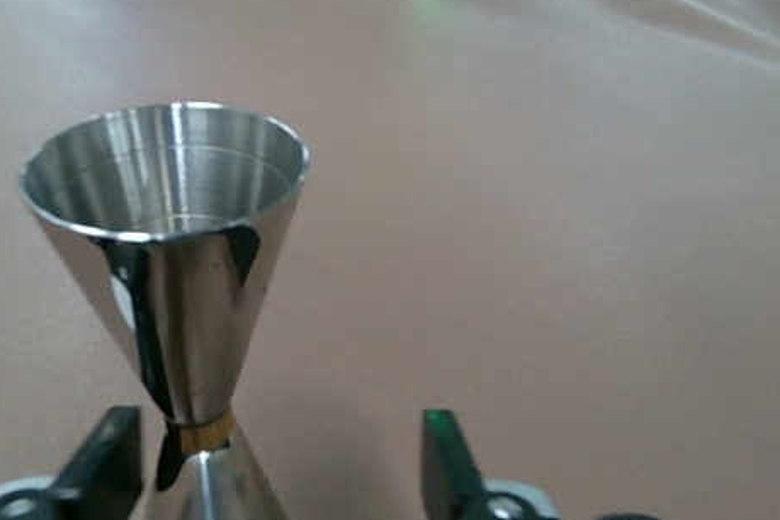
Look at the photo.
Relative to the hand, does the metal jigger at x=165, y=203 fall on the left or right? Left!
